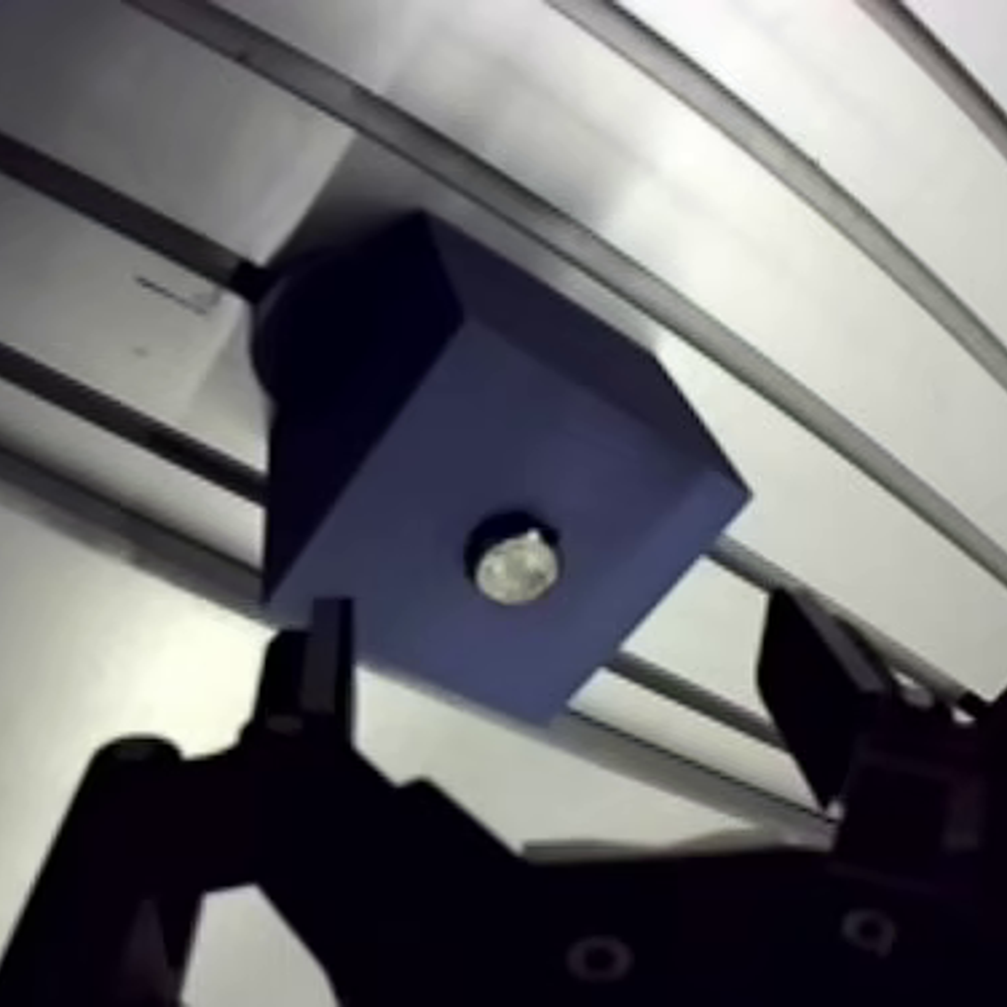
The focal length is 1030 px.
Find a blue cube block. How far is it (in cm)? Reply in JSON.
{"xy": [499, 453], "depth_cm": 19.4}
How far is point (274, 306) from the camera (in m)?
0.24
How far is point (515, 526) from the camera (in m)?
0.20
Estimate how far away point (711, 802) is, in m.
0.35
